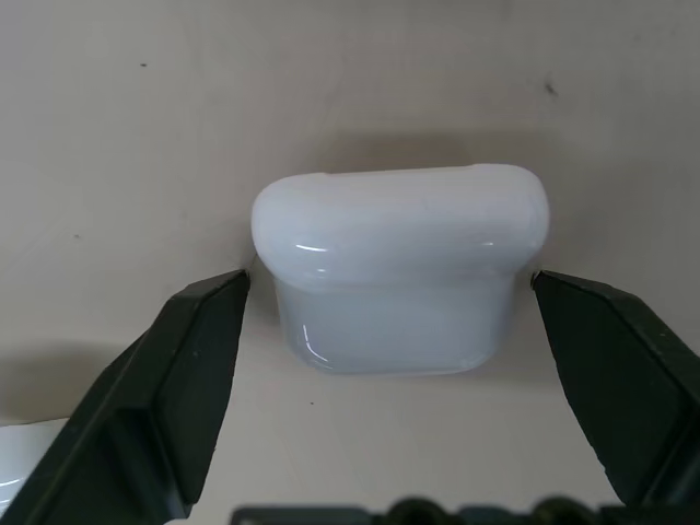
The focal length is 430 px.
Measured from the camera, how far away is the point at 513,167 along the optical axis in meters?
0.07

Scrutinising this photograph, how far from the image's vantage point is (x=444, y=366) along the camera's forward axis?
0.09 metres

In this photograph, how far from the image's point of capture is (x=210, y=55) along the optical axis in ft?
0.25

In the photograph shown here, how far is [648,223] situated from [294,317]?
0.08 meters

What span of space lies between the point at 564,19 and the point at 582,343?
58 millimetres

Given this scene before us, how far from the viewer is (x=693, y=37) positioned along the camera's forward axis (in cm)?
7.4

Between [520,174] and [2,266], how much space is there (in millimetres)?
113

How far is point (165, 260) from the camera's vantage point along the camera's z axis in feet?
0.32

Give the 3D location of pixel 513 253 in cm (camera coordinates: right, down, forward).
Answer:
(2.6, -0.2, 6.9)

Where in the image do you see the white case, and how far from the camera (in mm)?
[400,267], 71 mm

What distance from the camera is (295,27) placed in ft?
0.24

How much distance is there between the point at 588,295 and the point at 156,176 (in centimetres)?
8.7

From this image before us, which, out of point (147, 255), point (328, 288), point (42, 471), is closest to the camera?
point (42, 471)

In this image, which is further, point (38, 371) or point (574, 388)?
point (38, 371)

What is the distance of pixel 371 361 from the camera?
9.1 cm

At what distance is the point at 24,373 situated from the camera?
0.369 ft

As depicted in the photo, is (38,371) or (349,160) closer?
(349,160)

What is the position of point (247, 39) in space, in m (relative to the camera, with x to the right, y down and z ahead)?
(-0.018, -0.040, 0.075)
